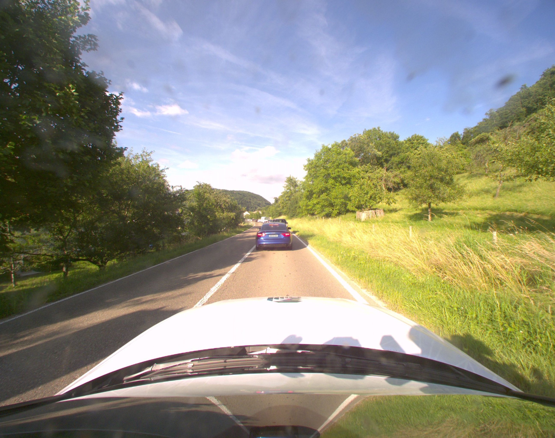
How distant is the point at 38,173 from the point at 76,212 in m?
1.48

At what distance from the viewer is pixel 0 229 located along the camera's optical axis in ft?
11.9

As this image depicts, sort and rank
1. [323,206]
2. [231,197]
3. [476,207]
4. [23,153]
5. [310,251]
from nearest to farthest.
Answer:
[23,153], [310,251], [476,207], [323,206], [231,197]

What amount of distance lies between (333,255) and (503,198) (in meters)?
17.6

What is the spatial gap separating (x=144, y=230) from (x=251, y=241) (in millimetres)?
6517

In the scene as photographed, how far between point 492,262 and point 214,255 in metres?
8.65

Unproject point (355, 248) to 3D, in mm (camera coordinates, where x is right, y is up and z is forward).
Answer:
(3136, -1280, 8798)

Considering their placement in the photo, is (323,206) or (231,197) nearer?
(323,206)

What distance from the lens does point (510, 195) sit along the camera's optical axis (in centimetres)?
1714

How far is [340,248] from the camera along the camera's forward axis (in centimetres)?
934

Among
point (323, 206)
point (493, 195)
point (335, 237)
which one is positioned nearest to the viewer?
point (335, 237)

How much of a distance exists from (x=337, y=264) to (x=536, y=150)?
704 cm

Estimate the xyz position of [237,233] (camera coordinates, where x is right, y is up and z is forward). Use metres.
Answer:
(-4.85, -1.73, 22.85)

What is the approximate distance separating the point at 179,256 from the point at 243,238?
839 centimetres

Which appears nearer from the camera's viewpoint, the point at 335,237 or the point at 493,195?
the point at 335,237

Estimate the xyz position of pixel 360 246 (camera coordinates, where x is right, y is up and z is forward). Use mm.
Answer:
(3305, -1203, 8691)

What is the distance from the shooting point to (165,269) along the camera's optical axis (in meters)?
6.58

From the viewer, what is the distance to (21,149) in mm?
4667

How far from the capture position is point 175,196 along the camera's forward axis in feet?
42.6

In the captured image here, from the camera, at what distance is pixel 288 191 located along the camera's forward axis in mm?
66509

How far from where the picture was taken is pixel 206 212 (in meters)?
20.3

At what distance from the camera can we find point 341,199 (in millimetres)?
29021

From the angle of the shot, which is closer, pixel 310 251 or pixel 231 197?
pixel 310 251
